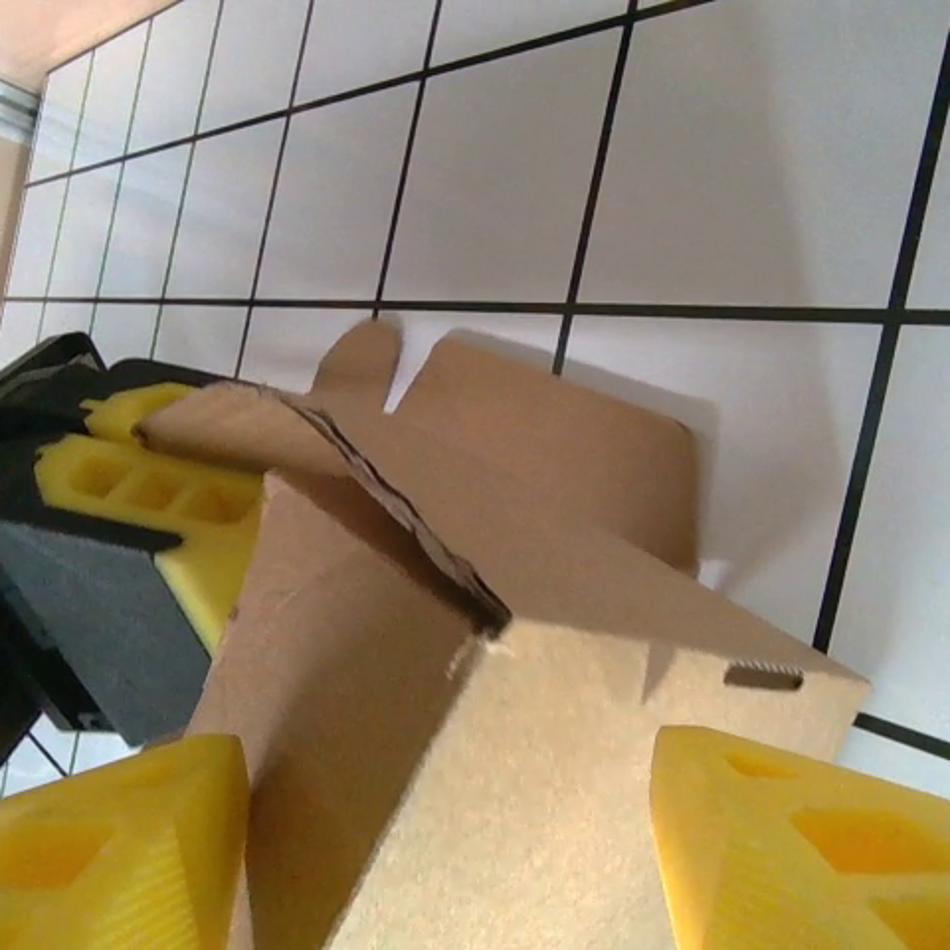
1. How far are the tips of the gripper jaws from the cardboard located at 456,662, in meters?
My estimate: 0.023 meters.
